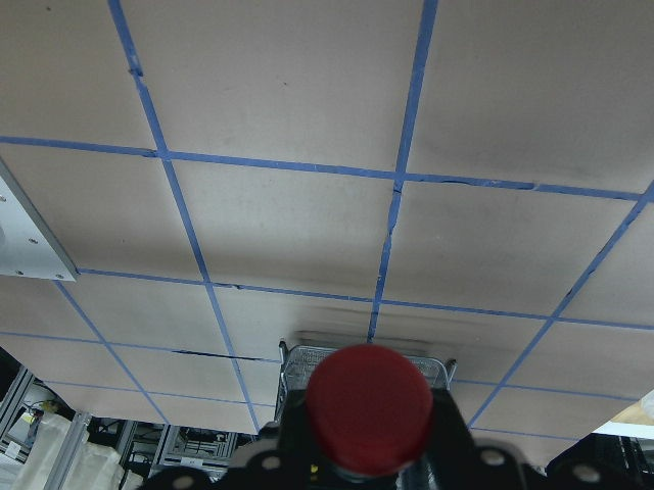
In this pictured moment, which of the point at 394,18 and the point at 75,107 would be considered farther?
the point at 75,107

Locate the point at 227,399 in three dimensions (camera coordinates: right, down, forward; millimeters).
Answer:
(-232, 346, 1050)

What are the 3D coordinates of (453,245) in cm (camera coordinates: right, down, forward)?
(14.0, 0.2, 54.6)

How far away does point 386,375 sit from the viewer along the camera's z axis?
140 mm

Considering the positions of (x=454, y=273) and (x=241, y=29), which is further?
(x=454, y=273)

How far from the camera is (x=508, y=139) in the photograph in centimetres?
42.2

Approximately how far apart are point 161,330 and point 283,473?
0.76 m

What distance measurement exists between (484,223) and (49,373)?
3.309ft

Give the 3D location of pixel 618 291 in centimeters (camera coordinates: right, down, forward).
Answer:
(35.2, 5.8, 57.7)

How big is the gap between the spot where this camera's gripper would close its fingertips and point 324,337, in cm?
60.8

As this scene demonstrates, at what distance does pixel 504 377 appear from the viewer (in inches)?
31.57

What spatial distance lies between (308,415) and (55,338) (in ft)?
3.02

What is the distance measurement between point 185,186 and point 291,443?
43.8 cm

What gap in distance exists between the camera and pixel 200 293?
695 mm

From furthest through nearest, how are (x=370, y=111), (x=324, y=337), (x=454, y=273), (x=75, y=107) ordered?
(x=324, y=337), (x=454, y=273), (x=75, y=107), (x=370, y=111)

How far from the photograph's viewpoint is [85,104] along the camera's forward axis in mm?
443

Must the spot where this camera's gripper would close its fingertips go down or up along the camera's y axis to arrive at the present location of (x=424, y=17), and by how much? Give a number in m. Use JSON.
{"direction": "up", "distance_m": 0.225}

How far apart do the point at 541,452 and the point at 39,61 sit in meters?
1.20

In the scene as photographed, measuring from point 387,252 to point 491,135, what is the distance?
198 mm

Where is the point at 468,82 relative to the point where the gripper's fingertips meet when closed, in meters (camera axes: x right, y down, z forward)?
(0.099, -0.190, 0.222)

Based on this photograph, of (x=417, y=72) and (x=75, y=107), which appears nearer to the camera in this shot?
(x=417, y=72)

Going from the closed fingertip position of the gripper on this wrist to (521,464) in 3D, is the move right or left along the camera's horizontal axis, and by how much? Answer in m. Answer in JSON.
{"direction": "right", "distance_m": 0.035}

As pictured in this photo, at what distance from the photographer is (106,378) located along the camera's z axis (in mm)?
1031

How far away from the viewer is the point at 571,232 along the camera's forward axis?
0.51 metres

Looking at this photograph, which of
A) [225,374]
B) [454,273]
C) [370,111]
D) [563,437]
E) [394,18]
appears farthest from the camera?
[563,437]

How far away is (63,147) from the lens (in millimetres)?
491

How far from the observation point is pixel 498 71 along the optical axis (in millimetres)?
373
